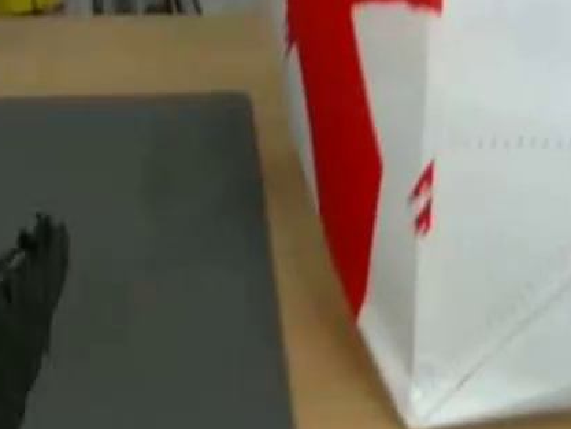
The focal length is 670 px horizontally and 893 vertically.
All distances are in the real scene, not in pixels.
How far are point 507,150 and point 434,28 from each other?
0.138 ft

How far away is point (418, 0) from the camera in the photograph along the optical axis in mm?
224

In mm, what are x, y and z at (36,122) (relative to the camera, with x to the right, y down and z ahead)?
(-205, -56, 549)

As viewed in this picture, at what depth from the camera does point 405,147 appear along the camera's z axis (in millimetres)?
238

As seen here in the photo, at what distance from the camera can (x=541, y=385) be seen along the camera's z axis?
0.846 feet

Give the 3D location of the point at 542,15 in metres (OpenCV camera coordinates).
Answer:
(0.085, -0.049, 0.221)

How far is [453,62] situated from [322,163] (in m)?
0.08

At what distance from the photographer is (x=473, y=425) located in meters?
0.27

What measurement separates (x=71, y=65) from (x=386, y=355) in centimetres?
50.5

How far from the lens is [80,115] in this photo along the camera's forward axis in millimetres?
561

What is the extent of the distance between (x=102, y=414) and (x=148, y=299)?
0.255 ft

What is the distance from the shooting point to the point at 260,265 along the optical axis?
15.04 inches

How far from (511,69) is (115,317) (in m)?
0.22

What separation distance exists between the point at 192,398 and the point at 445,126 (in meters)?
0.14

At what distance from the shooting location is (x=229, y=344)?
1.067 feet

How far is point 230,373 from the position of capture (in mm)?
309

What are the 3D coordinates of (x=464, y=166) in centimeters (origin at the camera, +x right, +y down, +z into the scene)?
(6.3, -1.3, 23.4)

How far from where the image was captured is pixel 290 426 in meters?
0.28
